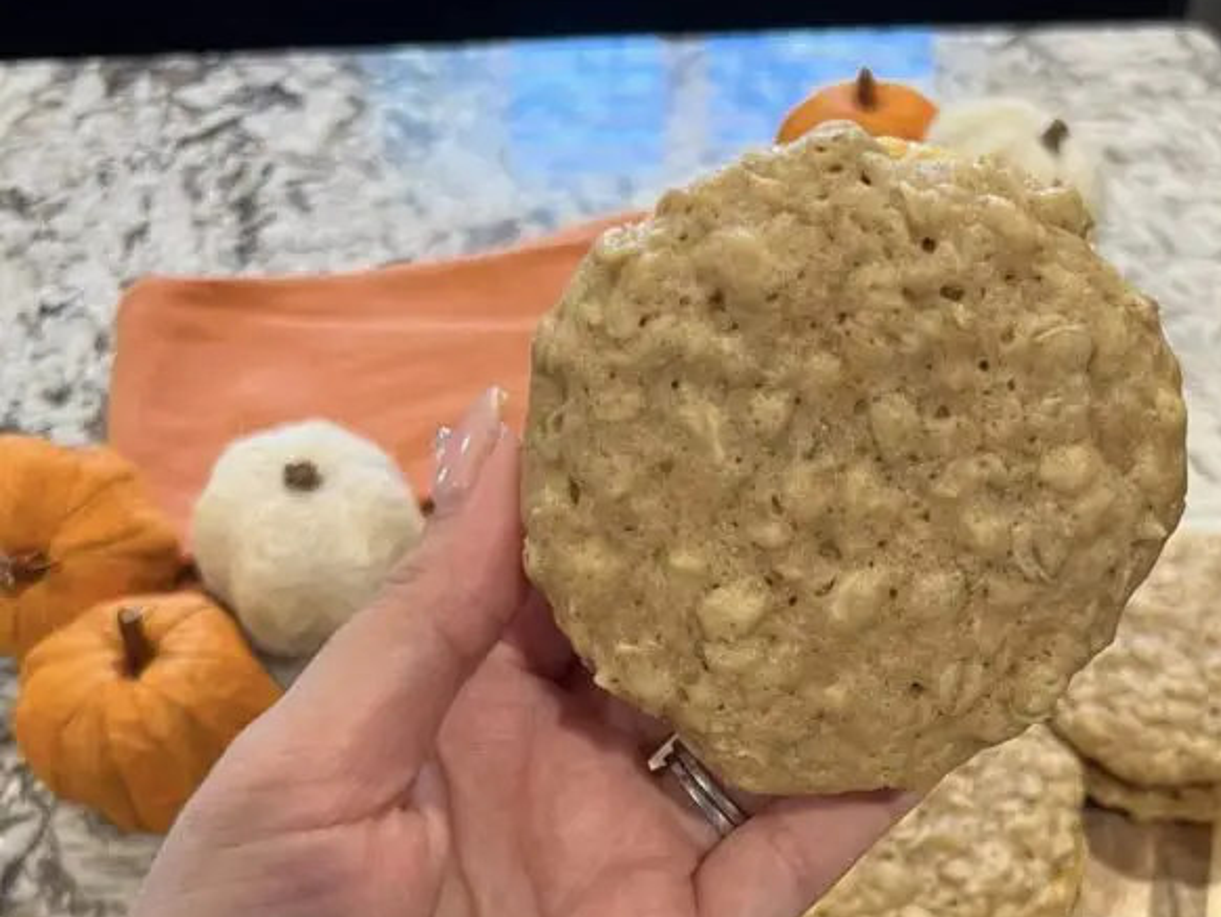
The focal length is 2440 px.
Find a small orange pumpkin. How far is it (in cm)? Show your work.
Position in the image: (139, 704)
Edge pixels: (34, 773), (244, 636)
Apparent size = sqrt((244 - 34)^2 + (773 - 636)^2) = 251 px
True size: about 7.5 cm
Depth = focal length * true size / apparent size = 2440 * 7.5 / 251 = 72.9 cm
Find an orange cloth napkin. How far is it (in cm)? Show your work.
Position in the image: (328, 355)
Edge pixels: (108, 403), (619, 223)
Apparent size = sqrt((619 - 108)^2 + (403 - 223)^2) = 542 px
True size: about 19.4 cm
Depth = focal length * true size / apparent size = 2440 * 19.4 / 542 = 87.3 cm
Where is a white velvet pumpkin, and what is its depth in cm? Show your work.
Position in the image: (301, 531)
Edge pixels: (240, 620), (366, 441)
Apparent size = sqrt((366 - 240)^2 + (620 - 441)^2) = 219 px
True size: about 6.9 cm
Depth = focal length * true size / apparent size = 2440 * 6.9 / 219 = 76.9 cm
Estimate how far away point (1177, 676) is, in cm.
71.0
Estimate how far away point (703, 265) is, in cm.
50.1
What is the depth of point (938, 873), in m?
0.665
